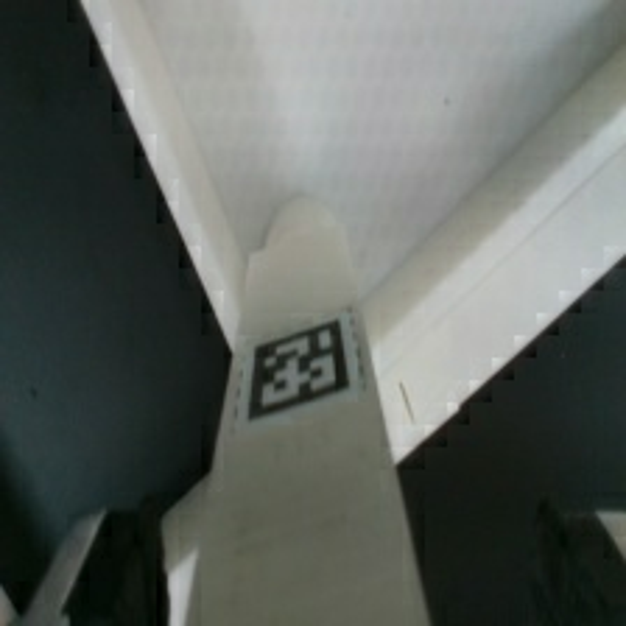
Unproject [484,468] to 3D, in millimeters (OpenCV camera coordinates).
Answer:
(74, 40, 194)

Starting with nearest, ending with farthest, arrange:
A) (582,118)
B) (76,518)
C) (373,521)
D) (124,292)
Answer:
(373,521), (582,118), (124,292), (76,518)

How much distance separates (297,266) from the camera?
0.128 m

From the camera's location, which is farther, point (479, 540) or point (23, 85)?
point (479, 540)

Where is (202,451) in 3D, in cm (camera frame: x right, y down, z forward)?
(-4.9, 3.5, 18.9)

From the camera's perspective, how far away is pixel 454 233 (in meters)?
0.158

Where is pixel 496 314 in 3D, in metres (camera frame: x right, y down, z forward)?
(0.060, 0.001, 0.150)

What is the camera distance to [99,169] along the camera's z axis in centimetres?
16.3

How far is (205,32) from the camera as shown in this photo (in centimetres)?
15.2

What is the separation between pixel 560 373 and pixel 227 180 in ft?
0.469

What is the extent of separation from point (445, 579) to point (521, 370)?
66 millimetres

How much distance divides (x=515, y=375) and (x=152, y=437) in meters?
0.153

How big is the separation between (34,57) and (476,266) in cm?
15.7

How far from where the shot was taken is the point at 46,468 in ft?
0.620

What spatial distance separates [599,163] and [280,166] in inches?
4.13

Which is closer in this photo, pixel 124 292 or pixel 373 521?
pixel 373 521

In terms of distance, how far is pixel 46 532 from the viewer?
0.642 feet

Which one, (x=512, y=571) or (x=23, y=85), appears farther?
(x=512, y=571)

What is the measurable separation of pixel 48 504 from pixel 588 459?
237 mm

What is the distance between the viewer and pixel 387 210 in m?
0.167

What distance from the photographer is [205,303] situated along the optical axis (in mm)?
175

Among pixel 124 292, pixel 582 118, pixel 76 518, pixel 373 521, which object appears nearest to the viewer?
pixel 373 521

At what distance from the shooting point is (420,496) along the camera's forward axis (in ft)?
0.645
